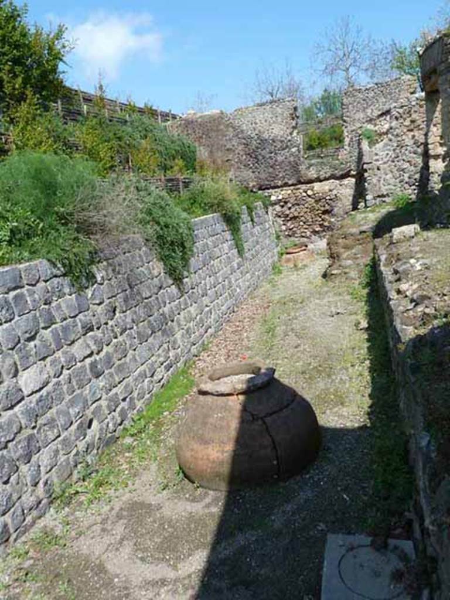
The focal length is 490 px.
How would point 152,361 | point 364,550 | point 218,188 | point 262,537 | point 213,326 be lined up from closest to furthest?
point 364,550 → point 262,537 → point 152,361 → point 213,326 → point 218,188

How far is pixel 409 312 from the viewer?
4.99 metres

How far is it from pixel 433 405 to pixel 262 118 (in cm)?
1723

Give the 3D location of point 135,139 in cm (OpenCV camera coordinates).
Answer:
(-271, -486, 1479)

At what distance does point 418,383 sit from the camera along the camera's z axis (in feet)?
10.5

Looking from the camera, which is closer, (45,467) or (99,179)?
(45,467)

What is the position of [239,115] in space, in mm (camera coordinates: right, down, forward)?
(569, -7016, 18578)

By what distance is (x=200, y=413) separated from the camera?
4.26m

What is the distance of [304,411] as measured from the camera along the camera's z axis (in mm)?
4297

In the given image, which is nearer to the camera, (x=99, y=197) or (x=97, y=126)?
(x=99, y=197)

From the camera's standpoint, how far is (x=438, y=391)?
9.82ft

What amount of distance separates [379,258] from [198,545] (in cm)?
622

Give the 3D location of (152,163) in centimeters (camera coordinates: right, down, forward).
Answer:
(-210, -392, 1404)

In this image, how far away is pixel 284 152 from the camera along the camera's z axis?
17.0 metres

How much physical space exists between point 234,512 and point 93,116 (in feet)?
42.7

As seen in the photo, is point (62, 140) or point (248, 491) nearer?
point (248, 491)

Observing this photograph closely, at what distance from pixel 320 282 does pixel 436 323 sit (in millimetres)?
6921

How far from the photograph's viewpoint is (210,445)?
160 inches

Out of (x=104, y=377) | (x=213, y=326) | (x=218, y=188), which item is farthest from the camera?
(x=218, y=188)

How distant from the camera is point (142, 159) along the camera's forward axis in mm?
13773

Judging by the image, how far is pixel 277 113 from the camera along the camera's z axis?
18219 millimetres

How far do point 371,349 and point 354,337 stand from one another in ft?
2.30

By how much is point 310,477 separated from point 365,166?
462 inches
